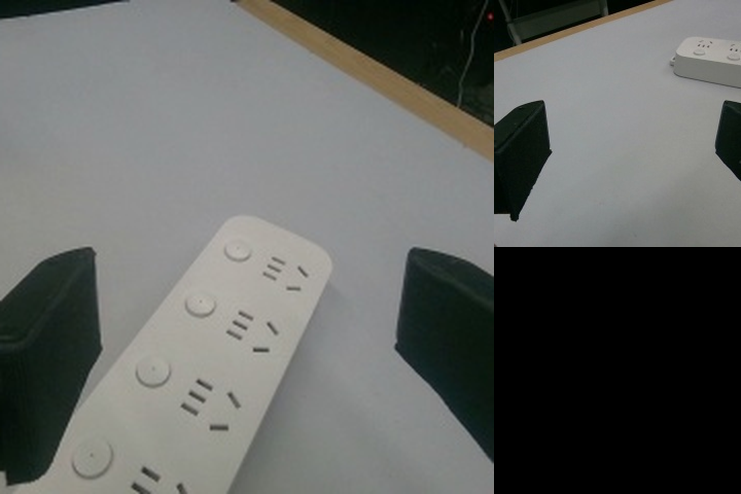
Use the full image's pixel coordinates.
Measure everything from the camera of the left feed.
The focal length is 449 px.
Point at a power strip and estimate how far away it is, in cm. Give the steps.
Pixel: (196, 361)
Opposite edges: (132, 342), (252, 436)
Apparent size = √((252 − 132)² + (436 − 342)²) = 152 px
Physical size ≈ 6.7 cm
Depth = focal length × physical size ÷ apparent size = 449 × 6.7 ÷ 152 = 19.8 cm
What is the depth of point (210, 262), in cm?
24.4
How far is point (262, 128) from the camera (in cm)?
40.1
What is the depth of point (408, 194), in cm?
35.9
